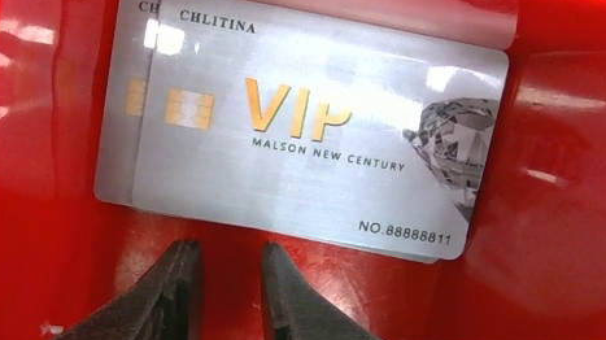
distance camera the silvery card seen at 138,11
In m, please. 0.131
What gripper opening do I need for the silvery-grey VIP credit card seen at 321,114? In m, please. 0.053
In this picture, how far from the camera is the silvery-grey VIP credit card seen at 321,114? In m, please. 0.137
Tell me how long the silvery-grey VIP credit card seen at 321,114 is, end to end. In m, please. 0.085
